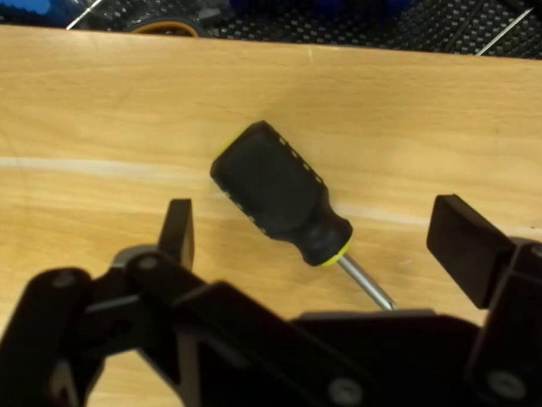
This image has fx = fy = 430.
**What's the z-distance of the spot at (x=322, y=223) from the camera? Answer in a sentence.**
It's 7.3 inches away.

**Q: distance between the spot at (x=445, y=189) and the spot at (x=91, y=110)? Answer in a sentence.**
It's about 6.5 inches.

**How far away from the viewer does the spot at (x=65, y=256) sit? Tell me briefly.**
Roughly 7.9 inches.

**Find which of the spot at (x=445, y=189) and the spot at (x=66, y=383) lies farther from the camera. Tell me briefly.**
The spot at (x=445, y=189), by depth.

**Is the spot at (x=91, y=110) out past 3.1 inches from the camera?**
Yes

